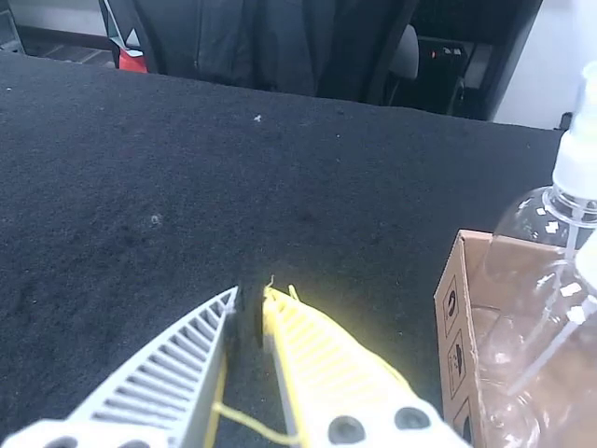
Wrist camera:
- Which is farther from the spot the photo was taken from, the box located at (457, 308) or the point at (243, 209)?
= point at (243, 209)
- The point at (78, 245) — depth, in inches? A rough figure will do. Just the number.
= 10
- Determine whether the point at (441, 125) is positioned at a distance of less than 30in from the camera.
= yes
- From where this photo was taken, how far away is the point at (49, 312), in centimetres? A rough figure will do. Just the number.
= 22
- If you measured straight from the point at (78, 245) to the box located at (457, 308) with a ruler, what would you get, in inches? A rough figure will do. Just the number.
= 8
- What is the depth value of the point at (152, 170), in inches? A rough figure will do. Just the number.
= 12
